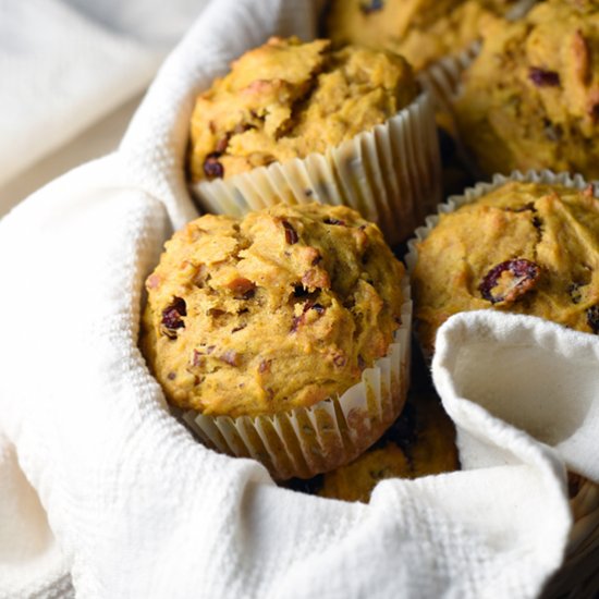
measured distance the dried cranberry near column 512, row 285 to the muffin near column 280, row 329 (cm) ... 6.3
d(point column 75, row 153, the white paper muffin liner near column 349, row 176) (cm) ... 11.2
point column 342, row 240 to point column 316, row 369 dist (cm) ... 3.7
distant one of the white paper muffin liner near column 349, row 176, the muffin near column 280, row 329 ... white paper muffin liner
